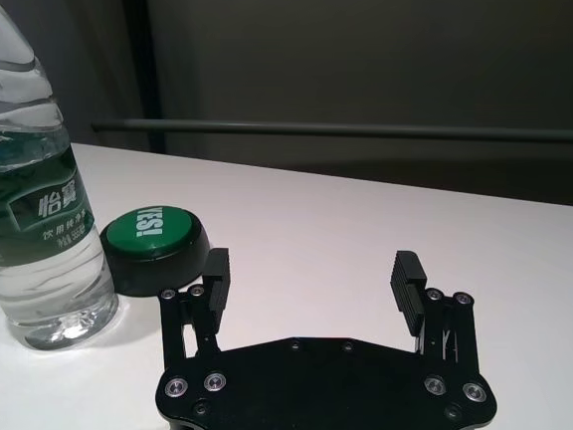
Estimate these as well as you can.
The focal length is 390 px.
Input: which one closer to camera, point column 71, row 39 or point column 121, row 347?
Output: Should be point column 121, row 347.
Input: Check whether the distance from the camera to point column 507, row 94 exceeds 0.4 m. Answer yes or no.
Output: Yes
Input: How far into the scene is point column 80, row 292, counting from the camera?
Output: Roughly 0.226 m from the viewpoint.
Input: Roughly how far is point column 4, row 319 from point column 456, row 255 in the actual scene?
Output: Estimated: 0.335 m.
